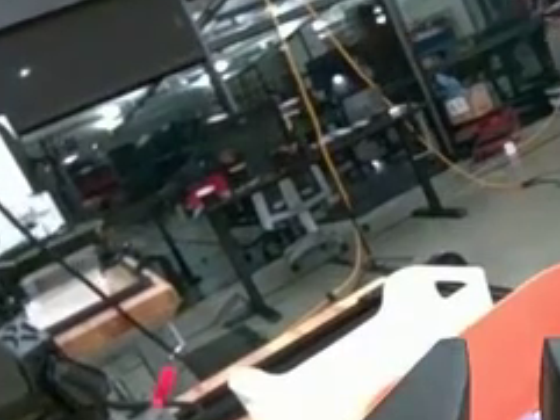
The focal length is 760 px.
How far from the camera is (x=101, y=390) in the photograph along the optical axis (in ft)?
2.455

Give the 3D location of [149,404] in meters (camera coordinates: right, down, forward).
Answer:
(-0.127, 0.198, 0.800)

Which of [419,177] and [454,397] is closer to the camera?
[454,397]

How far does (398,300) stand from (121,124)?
3.828 m

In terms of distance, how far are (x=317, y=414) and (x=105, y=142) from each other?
3972mm

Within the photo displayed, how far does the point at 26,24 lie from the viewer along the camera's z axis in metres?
4.259

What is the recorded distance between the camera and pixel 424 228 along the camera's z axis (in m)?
4.720

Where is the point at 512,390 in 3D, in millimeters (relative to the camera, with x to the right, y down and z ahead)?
(152, 120, 476)

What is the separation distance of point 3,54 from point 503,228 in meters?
2.714

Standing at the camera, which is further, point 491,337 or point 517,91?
point 517,91

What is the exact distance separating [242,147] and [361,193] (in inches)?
36.32

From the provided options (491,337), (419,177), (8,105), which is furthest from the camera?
(419,177)

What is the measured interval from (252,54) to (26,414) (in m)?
3.987

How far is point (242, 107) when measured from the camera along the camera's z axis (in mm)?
4496

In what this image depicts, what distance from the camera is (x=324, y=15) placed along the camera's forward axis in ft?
15.530

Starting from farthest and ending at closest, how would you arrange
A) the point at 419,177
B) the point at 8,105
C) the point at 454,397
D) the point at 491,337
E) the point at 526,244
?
the point at 419,177, the point at 8,105, the point at 526,244, the point at 491,337, the point at 454,397

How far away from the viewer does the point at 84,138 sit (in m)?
4.328

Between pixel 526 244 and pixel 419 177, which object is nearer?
pixel 526 244

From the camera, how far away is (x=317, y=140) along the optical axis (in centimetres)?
454.0

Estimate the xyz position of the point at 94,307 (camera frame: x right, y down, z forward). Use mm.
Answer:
(-429, 236, 1927)

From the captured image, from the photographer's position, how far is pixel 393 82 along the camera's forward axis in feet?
15.853

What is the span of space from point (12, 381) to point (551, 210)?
3.506 m

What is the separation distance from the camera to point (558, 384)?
8.7 centimetres
